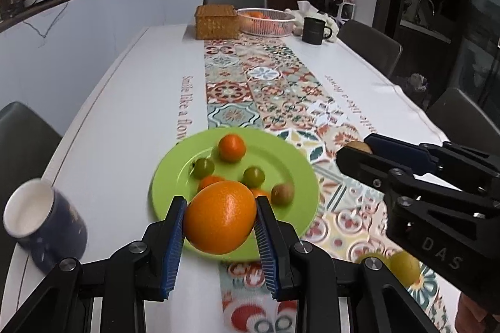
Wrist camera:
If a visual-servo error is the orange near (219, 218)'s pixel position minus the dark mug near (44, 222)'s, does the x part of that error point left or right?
right

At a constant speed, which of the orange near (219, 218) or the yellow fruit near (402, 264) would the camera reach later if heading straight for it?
the yellow fruit

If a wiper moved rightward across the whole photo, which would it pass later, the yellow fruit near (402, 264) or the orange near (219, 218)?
the yellow fruit

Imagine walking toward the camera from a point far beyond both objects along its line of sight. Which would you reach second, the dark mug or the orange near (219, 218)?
the orange

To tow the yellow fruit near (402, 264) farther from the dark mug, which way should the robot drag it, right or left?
right

